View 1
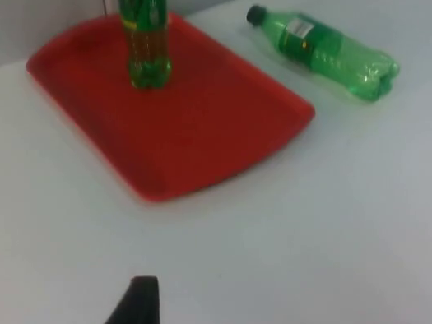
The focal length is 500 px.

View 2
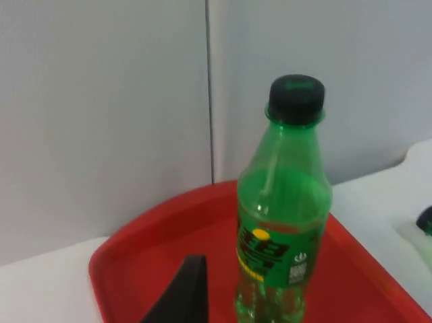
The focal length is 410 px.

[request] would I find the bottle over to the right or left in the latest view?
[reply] right
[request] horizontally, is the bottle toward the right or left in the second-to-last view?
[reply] right
